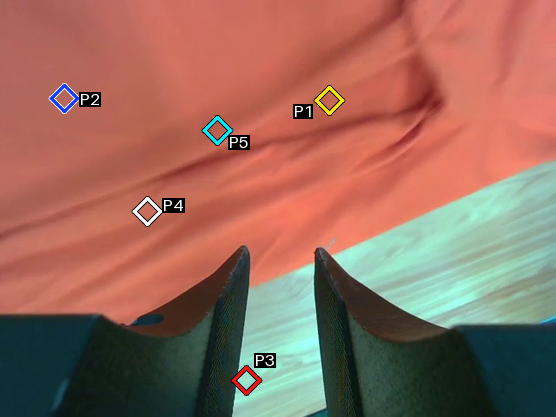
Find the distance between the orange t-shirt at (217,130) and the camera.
Roughly 21.3 cm
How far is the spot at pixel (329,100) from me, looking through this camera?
Roughly 22.4 cm
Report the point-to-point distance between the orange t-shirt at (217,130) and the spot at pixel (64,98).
Roughly 8.5 cm
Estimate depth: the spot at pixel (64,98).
Roughly 18.6 cm
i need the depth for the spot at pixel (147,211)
Roughly 22.1 cm
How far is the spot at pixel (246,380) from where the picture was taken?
Roughly 29.9 cm
